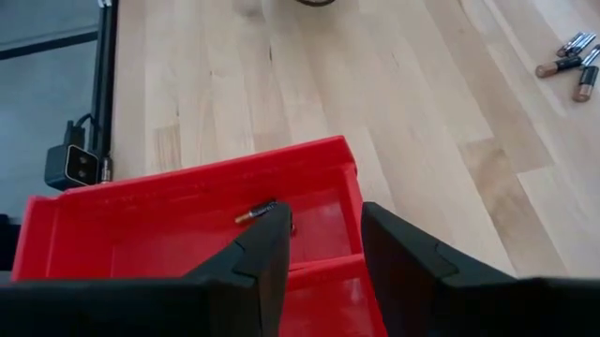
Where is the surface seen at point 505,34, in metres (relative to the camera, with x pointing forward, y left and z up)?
(0.416, -0.285, 0.183)

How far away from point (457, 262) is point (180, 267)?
12.70 inches

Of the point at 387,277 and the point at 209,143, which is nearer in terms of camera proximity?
the point at 387,277

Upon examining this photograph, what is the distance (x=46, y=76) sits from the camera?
161.1 cm

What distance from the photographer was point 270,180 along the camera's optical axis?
0.988 ft

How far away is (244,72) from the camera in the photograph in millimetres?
429

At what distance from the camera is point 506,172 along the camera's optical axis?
341 mm

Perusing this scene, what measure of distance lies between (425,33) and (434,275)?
0.45 m

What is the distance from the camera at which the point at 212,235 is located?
339mm

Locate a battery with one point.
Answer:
(255, 214)

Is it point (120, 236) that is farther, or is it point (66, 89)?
point (66, 89)

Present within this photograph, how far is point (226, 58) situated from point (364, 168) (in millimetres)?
256

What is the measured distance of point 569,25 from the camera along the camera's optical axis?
0.41m

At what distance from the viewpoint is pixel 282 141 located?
0.38 meters

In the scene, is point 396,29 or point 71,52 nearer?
point 396,29

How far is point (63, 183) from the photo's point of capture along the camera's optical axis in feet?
1.07

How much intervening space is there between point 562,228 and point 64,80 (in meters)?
2.04

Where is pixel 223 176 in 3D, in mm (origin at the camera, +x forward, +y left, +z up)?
(278, 69, -9)
